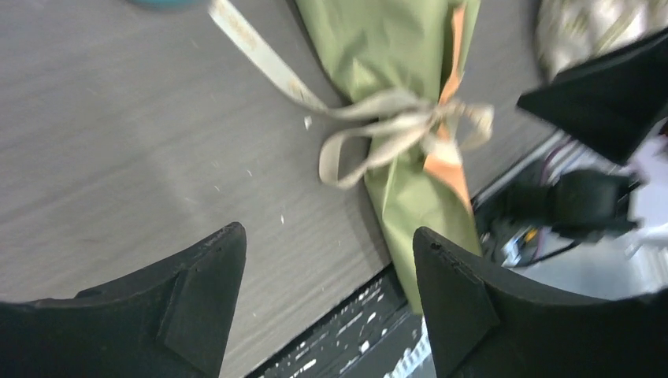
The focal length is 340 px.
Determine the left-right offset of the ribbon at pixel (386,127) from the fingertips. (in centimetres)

right: 5.5 centimetres

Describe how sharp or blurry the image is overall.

Soft, with noticeable blur

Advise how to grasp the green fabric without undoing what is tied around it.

Grip the cloth away from the knot

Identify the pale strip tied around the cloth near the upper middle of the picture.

It is a cream-colored ribbon or fabric tie with loose ends.

